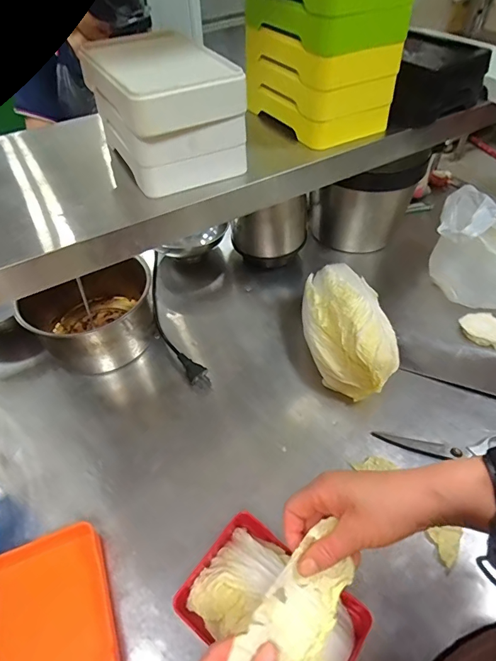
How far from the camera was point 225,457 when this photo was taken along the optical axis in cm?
54.2

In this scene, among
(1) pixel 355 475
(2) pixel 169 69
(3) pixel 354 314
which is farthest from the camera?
(3) pixel 354 314

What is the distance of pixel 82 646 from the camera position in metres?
0.399

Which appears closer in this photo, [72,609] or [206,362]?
[72,609]

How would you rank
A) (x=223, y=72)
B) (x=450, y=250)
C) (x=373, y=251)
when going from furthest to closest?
1. (x=373, y=251)
2. (x=450, y=250)
3. (x=223, y=72)

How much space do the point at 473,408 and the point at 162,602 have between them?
48.0cm

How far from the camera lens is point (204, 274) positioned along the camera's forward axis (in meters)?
0.824

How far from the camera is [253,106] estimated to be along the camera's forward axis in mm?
550

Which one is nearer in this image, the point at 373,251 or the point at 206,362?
the point at 206,362

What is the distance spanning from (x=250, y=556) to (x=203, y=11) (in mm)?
2697

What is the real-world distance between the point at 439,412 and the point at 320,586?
13.54 inches

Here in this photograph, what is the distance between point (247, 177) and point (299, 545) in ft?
1.200

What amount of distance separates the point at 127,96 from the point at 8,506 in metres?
0.491

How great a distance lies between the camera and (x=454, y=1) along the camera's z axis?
0.836 meters

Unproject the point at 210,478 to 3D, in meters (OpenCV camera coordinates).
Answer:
(-0.048, 0.190, 0.525)

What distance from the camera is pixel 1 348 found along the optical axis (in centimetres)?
69.3

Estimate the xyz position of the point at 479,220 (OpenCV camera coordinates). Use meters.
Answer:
(0.367, -0.175, 0.648)

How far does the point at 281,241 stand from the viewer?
757 millimetres

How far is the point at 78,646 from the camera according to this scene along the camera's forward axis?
39.9cm

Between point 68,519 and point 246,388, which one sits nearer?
point 68,519

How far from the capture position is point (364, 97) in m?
0.479

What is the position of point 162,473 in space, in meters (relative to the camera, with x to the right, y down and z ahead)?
(-0.111, 0.185, 0.532)

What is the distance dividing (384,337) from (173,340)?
330mm
